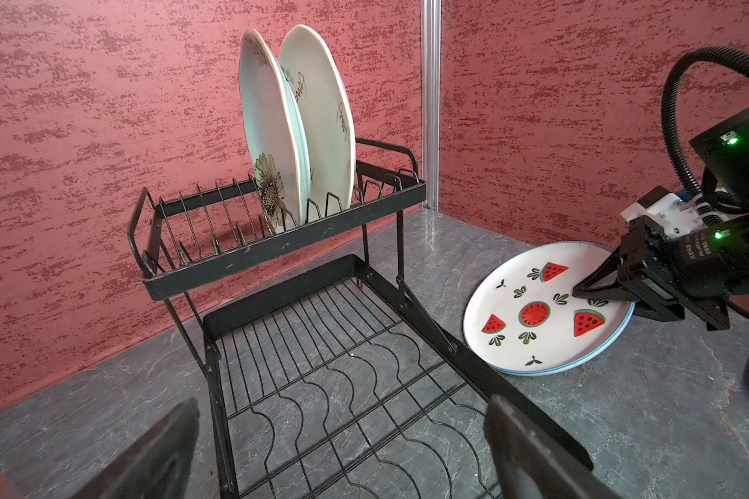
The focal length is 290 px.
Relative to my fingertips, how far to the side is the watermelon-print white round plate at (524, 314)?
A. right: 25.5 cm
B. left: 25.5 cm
A
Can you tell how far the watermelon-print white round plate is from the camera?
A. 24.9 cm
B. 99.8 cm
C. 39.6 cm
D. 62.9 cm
C
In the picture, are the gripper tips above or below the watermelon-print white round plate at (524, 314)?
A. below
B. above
A
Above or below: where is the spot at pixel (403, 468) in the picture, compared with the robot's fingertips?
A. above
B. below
B
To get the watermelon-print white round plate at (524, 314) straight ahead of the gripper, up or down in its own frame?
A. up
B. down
B
